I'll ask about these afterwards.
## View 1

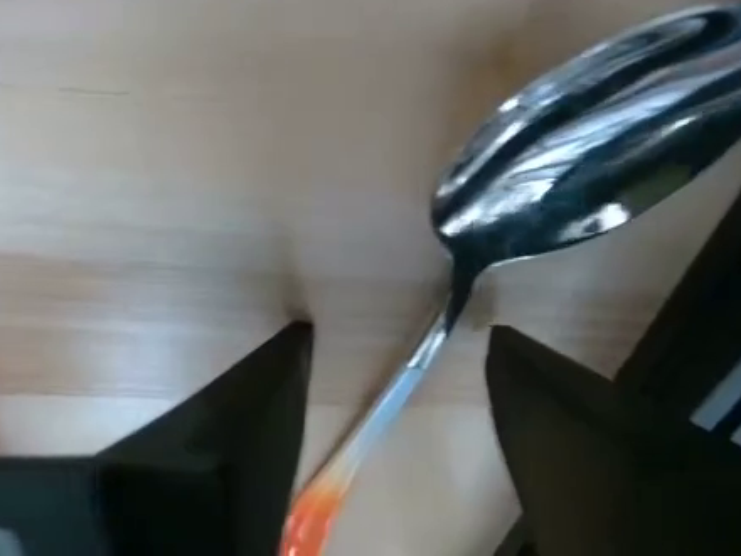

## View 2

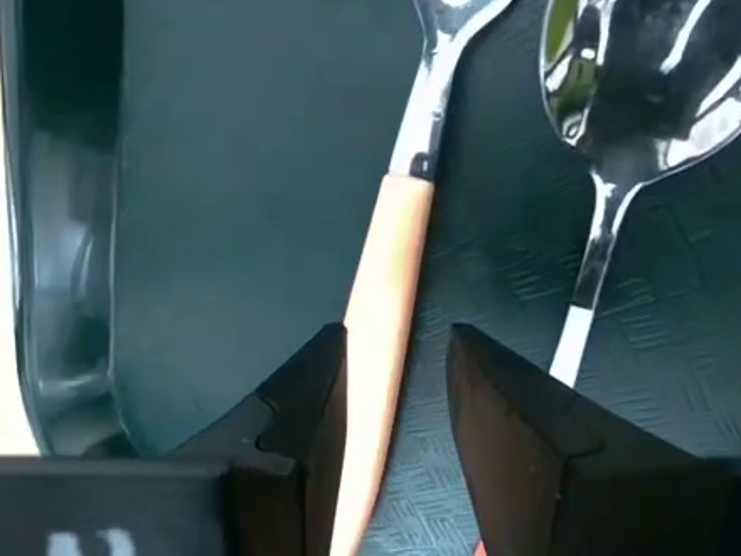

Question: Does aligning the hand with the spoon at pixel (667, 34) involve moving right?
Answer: yes

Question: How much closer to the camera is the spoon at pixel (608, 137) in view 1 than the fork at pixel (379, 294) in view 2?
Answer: 39 millimetres

